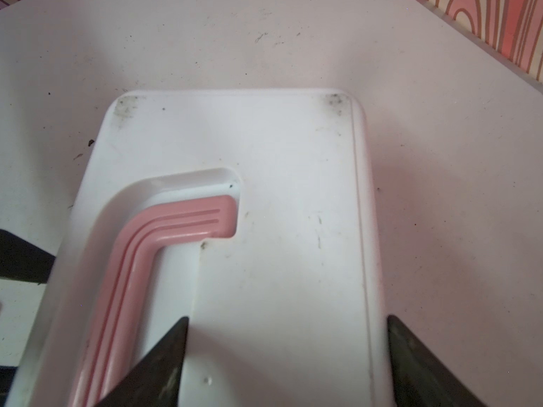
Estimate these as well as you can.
Input: What's the along-axis gap between the gripper tips and the long pink handle?
Output: 2.6 cm
Input: how far to strafe and how far to raise or lower to aim at the long pink handle
Options: left: 4.0 cm, up: 3.2 cm | right: 4.0 cm, down: 3.2 cm | left: 4.0 cm, down: 3.2 cm | right: 4.0 cm, up: 3.2 cm
Output: left: 4.0 cm, up: 3.2 cm
